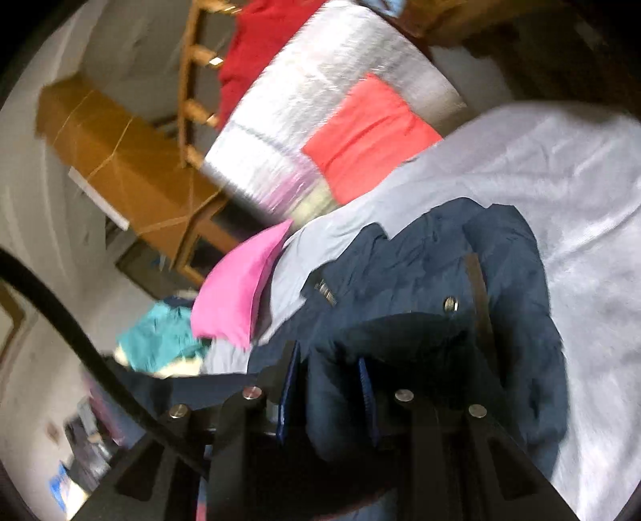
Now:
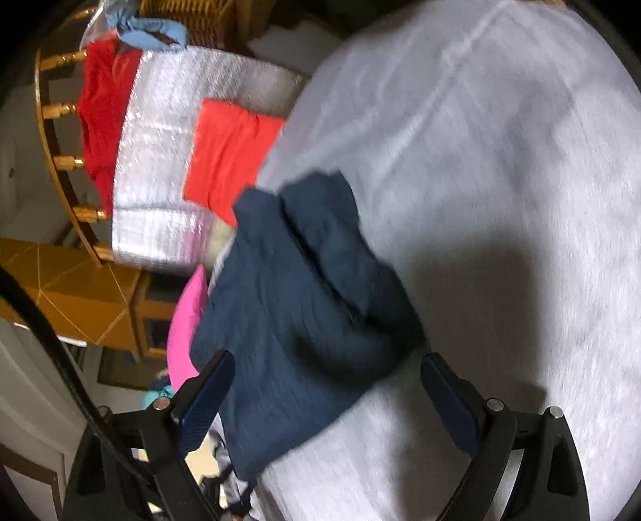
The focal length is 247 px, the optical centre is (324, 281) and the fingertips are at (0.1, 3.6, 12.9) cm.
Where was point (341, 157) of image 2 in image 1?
[527, 205]
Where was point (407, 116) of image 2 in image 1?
[600, 210]
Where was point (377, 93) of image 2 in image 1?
[574, 171]
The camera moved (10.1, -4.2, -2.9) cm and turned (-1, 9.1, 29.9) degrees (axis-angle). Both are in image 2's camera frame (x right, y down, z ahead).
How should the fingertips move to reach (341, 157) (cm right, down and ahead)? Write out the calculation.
In image 1: (527, 205)
Lens distortion: too large to triangulate
Depth by eye ≈ 24.7 cm
Right of the camera ≈ 1.9 cm
Down from the camera ≈ -13.7 cm
From the fingertips = (right, down, depth) - fingertips = (1.9, -13.7, 24.7) - (0.1, 3.6, 12.9) = (1.8, -17.3, 11.8) cm
Between the fingers? no
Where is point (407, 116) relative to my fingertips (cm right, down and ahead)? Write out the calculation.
In image 1: (600, 210)
Lens distortion: too large to triangulate
Depth by eye ≈ 16.7 cm
Right of the camera ≈ 7.1 cm
Down from the camera ≈ -14.1 cm
From the fingertips = (right, down, depth) - fingertips = (7.1, -14.1, 16.7) - (0.1, 3.6, 12.9) = (7.0, -17.7, 3.8) cm
Between the fingers? no
